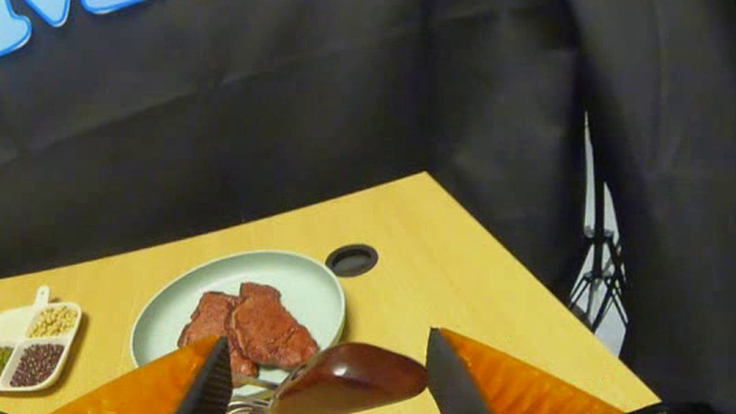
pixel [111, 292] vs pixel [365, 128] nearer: pixel [111, 292]
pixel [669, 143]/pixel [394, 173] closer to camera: pixel [669, 143]
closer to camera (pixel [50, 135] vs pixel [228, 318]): pixel [228, 318]
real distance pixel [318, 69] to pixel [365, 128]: 119 mm
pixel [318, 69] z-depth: 582 mm
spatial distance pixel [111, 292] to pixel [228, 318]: 197 mm
